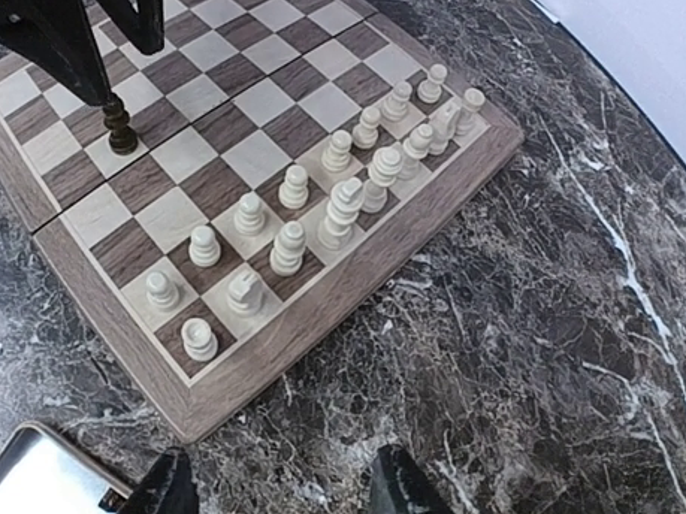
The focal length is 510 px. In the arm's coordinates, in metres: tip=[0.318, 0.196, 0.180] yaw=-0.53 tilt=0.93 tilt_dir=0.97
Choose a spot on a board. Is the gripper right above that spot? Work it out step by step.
Board: at (274, 59)
Spot straight below the gripper: (252, 463)
Gap right in the picture ≈ 0.007 m
Gap up in the picture ≈ 0.247 m
Picture right, in the arm's axes = (cos(yaw), sin(yaw)) = (cos(-0.53), sin(-0.53)) = (0.863, -0.506)
Picture up, in the arm's axes = (-sin(yaw), cos(yaw)) = (0.506, 0.863)
Move = gap right * picture right + gap up * picture up = 0.007 * (0.863, -0.506) + 0.247 * (0.506, 0.863) = (0.131, 0.210) m
New position = tip + move = (0.318, 0.196) + (0.131, 0.210) = (0.449, 0.406) m
Distance to move = sqrt(0.131^2 + 0.210^2) = 0.248 m
Lined up (within 0.02 m)? 0.248 >= 0.02, so no
